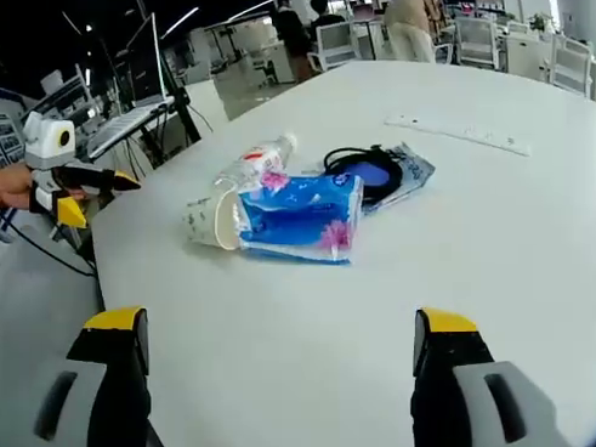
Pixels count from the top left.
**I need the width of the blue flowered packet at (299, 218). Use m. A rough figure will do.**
0.13 m

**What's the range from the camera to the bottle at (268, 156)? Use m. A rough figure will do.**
0.38 m

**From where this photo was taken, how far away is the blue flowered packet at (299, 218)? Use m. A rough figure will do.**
0.27 m

